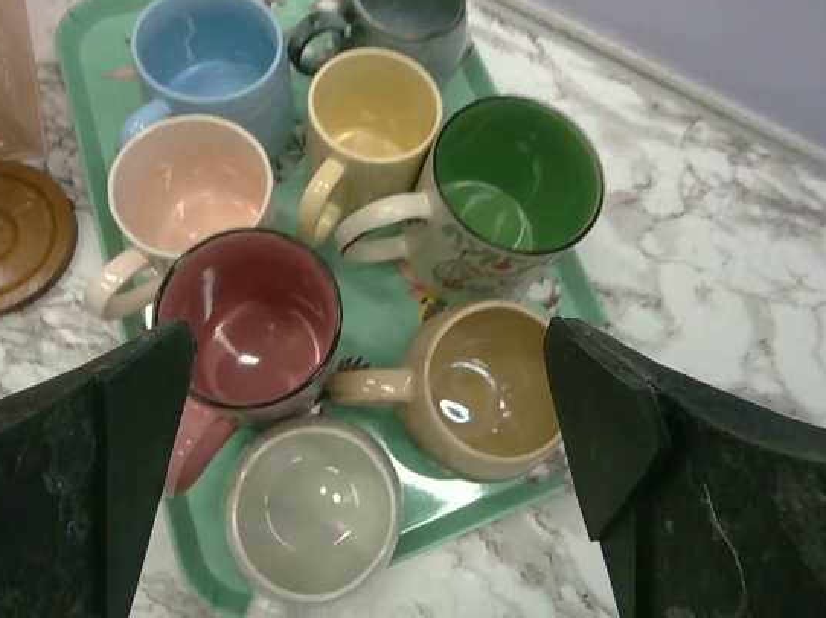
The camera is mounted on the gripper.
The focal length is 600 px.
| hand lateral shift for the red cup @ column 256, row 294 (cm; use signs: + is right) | -7.0 |
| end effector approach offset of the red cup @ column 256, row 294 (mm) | 120 |
